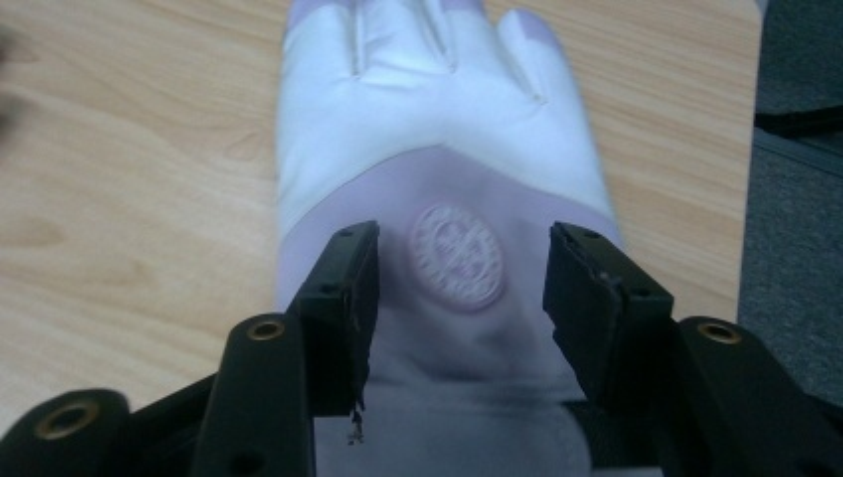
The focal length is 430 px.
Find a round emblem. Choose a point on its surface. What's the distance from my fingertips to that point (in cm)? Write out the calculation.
Where the fingertips would meet: pixel (454, 263), depth ~ 11.2 cm
Round emblem: pixel (458, 257), depth ~ 9.8 cm
Ahead = object depth - fingertip depth = 9.8 - 11.2 = -1.4 cm
Right of the fingertips ~ 0.0 cm
Down from the fingertips ~ -0.2 cm
Straight-line distance = sqrt(ahead**2 + right**2 + down**2) = sqrt((-1.4)**2 + 0.0**2 + (-0.2)**2) = 1.4 cm
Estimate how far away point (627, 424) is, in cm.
7.5
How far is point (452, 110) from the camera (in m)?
0.113
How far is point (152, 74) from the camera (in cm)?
18.3
